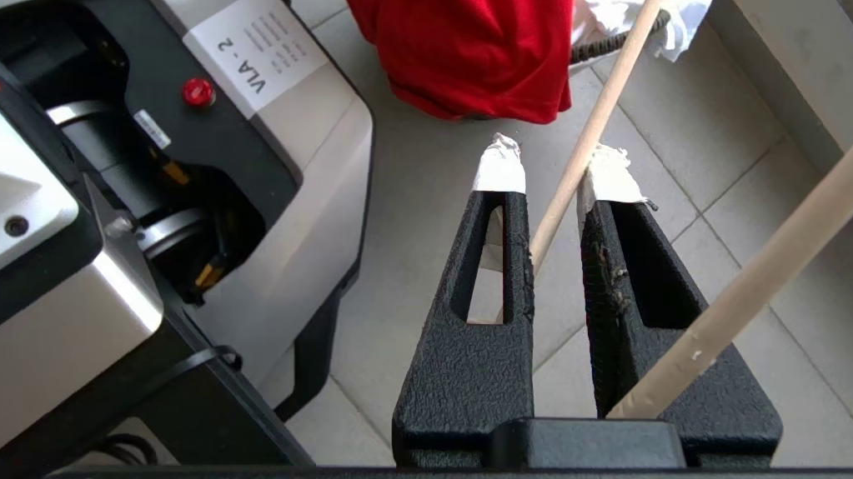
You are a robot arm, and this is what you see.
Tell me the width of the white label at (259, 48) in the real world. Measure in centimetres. 9.7 cm
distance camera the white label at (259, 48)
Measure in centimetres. 52.7 cm
